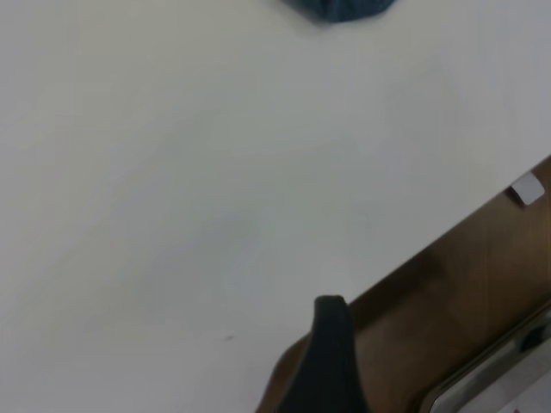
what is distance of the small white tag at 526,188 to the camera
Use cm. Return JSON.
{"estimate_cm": 129.6}
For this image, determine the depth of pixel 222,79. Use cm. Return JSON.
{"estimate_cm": 50.6}
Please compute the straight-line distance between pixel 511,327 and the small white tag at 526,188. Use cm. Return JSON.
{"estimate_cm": 33.6}
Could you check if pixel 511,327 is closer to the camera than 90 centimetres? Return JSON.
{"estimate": false}
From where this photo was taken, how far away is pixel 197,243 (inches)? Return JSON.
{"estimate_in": 17.6}
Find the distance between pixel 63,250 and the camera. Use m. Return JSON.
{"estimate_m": 0.450}
